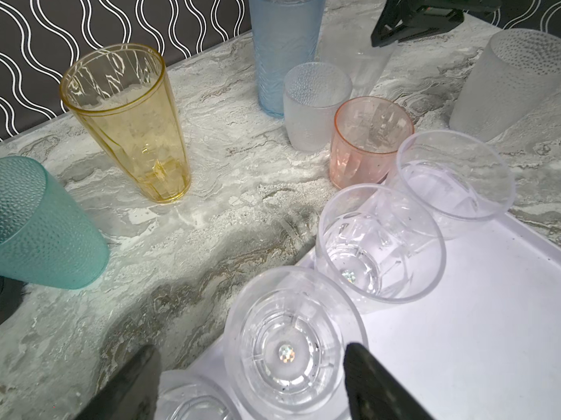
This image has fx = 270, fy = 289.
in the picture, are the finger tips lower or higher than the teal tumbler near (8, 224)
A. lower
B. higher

A. lower

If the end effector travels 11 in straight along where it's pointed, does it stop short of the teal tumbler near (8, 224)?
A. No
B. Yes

A. No

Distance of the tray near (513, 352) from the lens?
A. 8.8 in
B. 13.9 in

A. 8.8 in

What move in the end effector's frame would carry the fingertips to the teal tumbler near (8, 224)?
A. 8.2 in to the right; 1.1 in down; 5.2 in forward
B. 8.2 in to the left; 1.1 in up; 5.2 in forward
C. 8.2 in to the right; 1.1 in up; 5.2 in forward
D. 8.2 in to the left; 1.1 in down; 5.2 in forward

D. 8.2 in to the left; 1.1 in down; 5.2 in forward

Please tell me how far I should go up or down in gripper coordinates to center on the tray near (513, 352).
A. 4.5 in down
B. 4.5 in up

A. 4.5 in down

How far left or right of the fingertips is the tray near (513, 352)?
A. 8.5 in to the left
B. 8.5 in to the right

B. 8.5 in to the right

